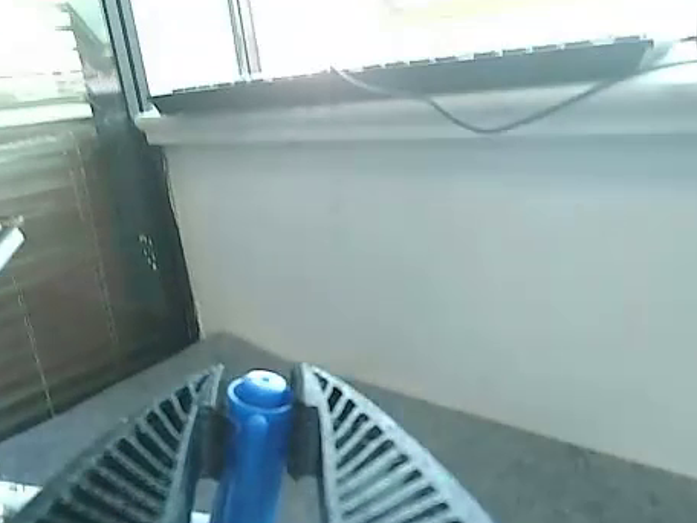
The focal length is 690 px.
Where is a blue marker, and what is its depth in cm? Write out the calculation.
Location: (259, 398)
Endpoints: (217, 491), (276, 499)
Apparent span = √((276 − 217)² + (499 − 491)²) = 60 px
True span ≈ 1.1 cm
Depth = focal length × true span / apparent span = 690 × 1.1 / 60 = 12.7 cm
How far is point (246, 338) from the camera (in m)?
0.83
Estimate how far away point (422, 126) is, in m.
0.52
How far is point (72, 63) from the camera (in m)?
0.80
